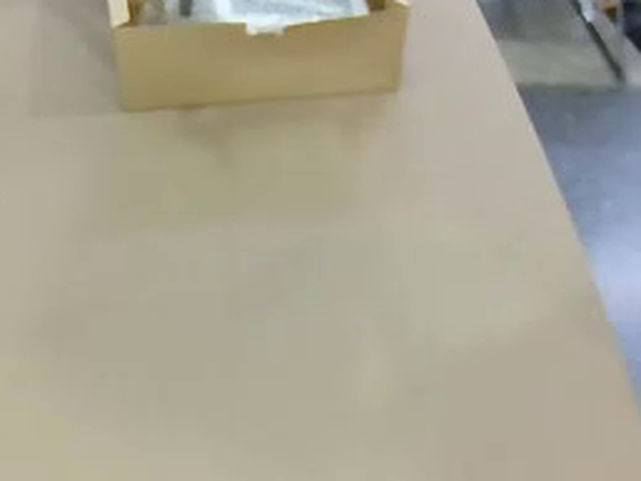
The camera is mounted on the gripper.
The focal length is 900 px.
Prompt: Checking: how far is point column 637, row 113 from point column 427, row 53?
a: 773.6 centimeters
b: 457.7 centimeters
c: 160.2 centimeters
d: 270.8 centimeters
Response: c

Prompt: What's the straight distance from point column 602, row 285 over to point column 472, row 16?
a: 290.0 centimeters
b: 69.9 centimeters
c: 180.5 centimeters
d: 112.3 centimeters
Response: d

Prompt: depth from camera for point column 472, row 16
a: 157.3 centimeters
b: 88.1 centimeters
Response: b

